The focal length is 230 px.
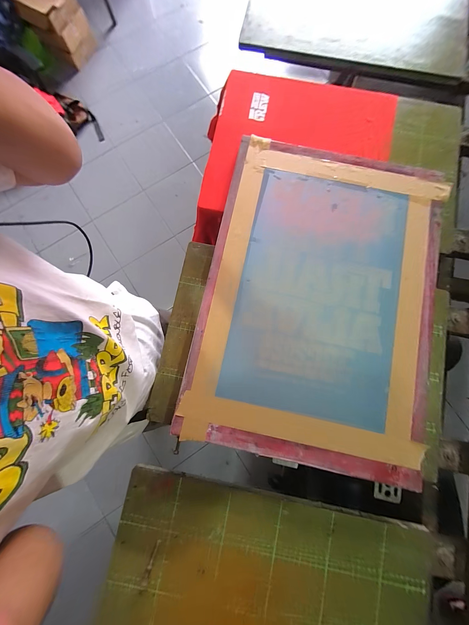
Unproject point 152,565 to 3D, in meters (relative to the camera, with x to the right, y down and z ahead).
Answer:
(-0.154, 0.476, 0.423)

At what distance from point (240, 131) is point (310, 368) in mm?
601

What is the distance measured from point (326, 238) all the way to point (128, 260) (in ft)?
4.518

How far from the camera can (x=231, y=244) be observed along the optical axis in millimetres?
486

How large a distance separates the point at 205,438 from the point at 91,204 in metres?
1.741

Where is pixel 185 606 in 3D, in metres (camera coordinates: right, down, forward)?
(-0.091, 0.549, 0.420)

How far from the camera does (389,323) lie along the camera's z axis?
1.512ft

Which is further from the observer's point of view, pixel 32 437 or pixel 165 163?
pixel 165 163

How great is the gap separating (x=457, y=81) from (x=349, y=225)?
0.534 metres

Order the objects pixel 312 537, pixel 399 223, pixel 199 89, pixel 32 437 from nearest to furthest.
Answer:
1. pixel 32 437
2. pixel 312 537
3. pixel 399 223
4. pixel 199 89

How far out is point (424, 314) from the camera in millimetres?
462

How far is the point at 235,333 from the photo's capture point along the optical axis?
0.456 meters

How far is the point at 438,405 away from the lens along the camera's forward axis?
1.551 feet

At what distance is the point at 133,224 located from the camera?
61.33 inches

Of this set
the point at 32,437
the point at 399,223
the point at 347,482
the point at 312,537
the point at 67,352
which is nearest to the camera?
the point at 32,437

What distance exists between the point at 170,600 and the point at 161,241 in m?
1.564

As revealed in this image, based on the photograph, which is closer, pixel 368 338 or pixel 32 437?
pixel 32 437

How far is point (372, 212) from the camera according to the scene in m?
0.499

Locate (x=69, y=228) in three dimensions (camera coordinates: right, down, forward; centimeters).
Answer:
(-93.1, -47.6, 127.3)

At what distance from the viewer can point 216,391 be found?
435 millimetres

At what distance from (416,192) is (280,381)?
52.0 centimetres

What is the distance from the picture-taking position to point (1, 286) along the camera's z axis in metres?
0.194

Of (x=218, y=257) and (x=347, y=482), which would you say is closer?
(x=218, y=257)
